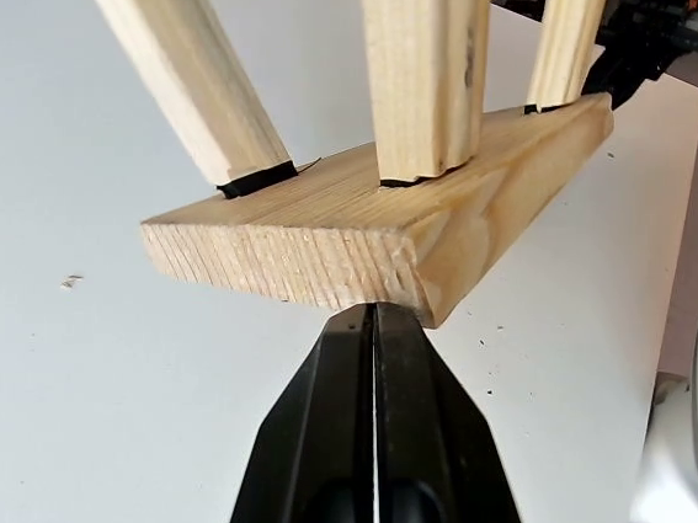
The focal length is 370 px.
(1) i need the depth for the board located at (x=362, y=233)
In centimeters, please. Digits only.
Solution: 9
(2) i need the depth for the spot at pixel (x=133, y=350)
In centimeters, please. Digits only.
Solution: 18
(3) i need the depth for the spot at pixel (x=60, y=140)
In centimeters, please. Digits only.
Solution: 26
